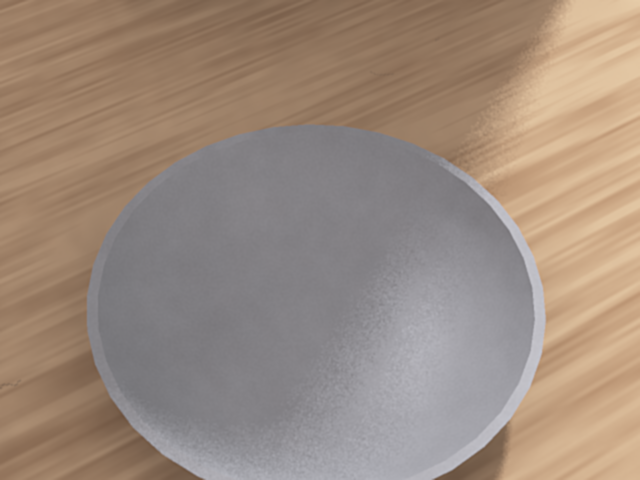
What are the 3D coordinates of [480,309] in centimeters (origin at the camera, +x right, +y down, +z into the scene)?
(4.7, 2.0, 34.3)

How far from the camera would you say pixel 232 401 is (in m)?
0.329

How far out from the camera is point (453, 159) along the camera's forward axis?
1.287ft

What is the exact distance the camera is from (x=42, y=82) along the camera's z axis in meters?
0.409

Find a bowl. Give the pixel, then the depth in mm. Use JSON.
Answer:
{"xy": [315, 309], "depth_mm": 349}

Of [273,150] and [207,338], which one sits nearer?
[207,338]

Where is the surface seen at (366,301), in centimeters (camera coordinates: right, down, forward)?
(1.4, 1.8, 35.1)

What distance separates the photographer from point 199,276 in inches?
13.91

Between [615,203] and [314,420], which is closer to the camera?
[314,420]

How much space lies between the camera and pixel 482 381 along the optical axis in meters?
0.325

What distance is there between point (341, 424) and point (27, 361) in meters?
0.093

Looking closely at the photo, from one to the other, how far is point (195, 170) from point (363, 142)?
53mm

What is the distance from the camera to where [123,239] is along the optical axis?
34.0 centimetres

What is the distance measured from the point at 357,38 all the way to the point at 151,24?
0.075m

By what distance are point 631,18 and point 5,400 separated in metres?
0.264

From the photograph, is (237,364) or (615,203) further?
(615,203)

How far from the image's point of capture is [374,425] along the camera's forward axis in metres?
0.326

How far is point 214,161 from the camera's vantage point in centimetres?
36.0
